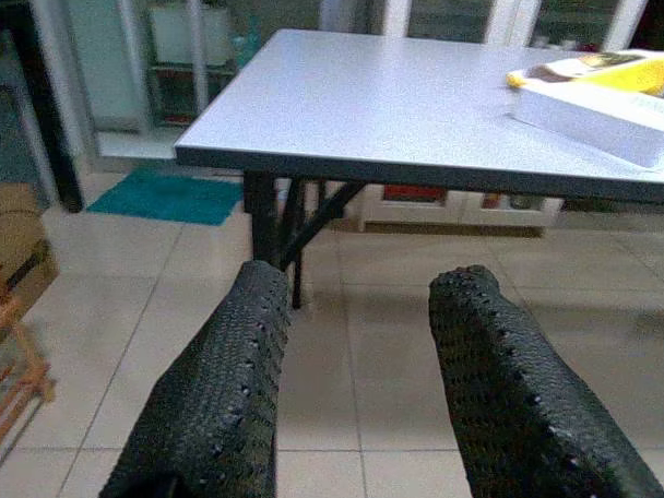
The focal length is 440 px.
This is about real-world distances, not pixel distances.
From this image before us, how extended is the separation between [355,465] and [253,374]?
92.9cm

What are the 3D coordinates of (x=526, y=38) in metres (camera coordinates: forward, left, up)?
(1.287, -0.571, 0.616)

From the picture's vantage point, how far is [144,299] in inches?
47.88

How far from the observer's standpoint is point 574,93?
17.64 inches

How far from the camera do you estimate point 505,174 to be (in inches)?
14.25

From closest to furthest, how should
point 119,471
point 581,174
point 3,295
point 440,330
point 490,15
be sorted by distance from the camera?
point 119,471
point 440,330
point 581,174
point 3,295
point 490,15

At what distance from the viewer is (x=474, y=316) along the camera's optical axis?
8.1cm

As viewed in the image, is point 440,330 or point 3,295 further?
point 3,295

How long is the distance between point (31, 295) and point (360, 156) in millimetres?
1151

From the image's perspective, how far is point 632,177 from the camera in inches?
14.23

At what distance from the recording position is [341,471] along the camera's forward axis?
879 millimetres

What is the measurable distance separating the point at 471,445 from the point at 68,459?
1.012 m

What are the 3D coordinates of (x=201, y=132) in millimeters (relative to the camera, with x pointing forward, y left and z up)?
(385, 114, 102)

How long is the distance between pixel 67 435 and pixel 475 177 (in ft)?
3.098

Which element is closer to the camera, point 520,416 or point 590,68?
point 520,416

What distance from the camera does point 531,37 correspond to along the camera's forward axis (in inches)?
52.11

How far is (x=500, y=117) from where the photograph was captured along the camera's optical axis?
18.67 inches

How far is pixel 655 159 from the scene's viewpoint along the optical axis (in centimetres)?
37.0

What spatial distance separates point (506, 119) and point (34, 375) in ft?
3.167

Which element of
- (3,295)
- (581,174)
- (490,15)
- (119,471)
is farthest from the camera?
(490,15)

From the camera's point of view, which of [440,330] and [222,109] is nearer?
[440,330]

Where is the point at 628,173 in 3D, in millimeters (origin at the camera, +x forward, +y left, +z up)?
(367, -247, 63)

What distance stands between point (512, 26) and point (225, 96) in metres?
1.116
